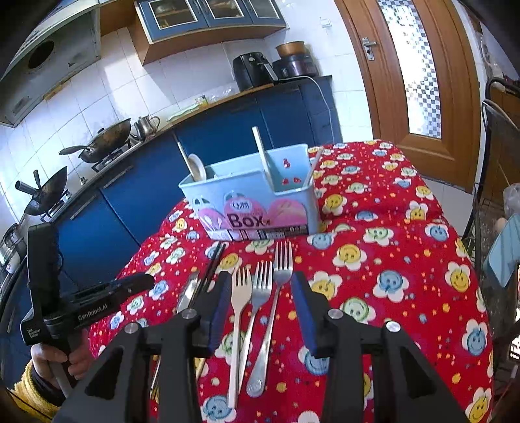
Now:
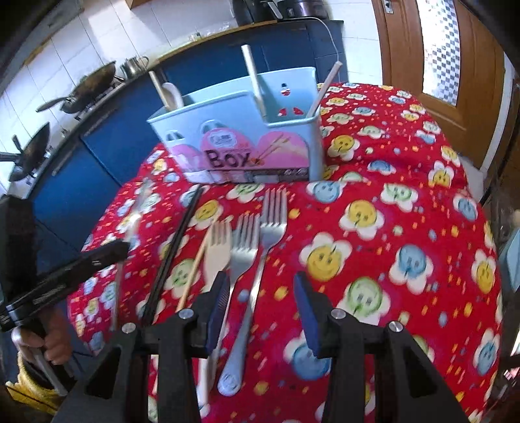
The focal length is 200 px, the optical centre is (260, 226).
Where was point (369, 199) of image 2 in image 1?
[354, 242]
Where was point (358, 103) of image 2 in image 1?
[346, 163]
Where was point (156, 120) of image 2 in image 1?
[185, 187]
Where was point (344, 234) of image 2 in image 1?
[336, 270]
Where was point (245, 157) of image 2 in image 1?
[259, 219]
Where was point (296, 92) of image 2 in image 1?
[295, 165]
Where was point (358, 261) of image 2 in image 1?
[348, 287]
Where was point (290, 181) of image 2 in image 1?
[294, 236]
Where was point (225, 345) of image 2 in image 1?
[251, 357]
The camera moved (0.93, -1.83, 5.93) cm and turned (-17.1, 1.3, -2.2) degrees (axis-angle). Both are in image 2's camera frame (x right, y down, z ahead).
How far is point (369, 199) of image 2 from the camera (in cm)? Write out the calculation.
Match in image 1: (354, 242)
Lens distortion: too large to triangulate
Estimated depth ~ 16.4 cm
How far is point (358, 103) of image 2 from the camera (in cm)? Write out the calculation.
Match in image 1: (346, 163)
Lens distortion: too large to triangulate
Estimated depth ~ 27.1 cm
